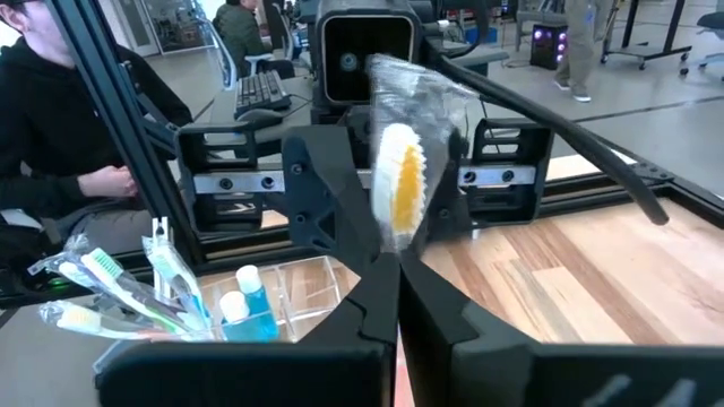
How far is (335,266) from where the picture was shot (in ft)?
1.707

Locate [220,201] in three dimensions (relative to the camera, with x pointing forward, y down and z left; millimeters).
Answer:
(192, -2, 74)

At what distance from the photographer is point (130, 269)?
564 millimetres

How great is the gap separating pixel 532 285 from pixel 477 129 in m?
0.325

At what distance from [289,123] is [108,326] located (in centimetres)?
66.9

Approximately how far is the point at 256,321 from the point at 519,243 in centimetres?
36.2

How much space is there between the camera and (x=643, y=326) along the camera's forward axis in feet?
1.234

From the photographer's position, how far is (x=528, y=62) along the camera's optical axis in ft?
15.734

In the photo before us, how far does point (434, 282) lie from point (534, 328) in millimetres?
369

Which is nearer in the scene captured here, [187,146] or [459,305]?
[459,305]

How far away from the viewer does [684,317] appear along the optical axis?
0.379 m

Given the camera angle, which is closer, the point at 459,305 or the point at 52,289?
the point at 459,305

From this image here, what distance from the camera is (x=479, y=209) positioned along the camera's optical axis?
0.655ft

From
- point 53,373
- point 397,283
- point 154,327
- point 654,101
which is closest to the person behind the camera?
point 397,283

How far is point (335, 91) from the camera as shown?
0.622 ft

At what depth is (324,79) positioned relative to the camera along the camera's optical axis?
0.186m

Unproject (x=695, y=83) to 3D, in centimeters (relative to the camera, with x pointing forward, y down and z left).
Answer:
(348.1, -116.6, -318.5)
